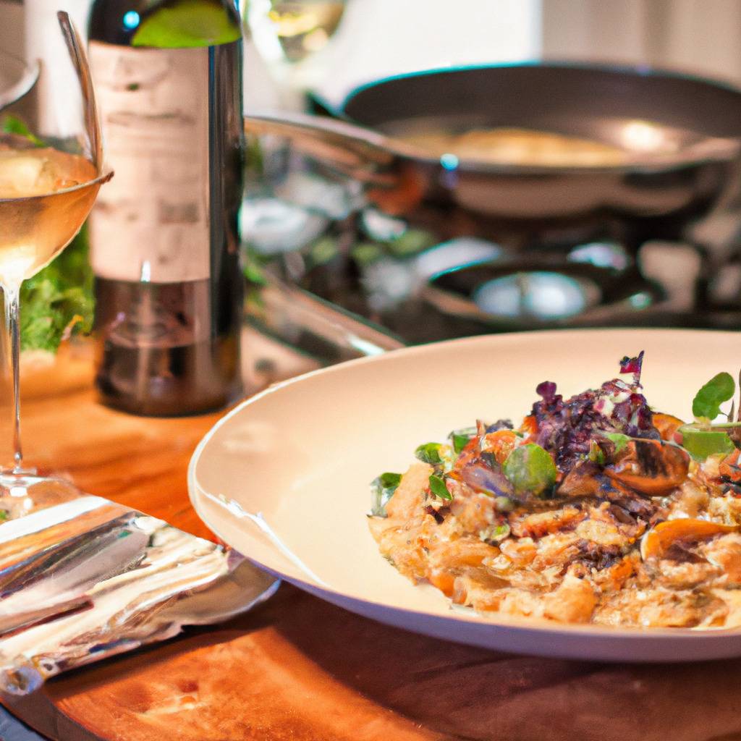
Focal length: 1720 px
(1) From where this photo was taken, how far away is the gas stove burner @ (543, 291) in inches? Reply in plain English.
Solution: I'd say 39.7 inches.
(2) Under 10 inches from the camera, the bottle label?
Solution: no
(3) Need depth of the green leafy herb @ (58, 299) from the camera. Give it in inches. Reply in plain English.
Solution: 33.2 inches, roughly.
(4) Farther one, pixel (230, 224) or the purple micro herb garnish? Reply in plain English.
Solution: That would be pixel (230, 224).
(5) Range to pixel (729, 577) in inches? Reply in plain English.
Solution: About 24.8 inches from the camera.
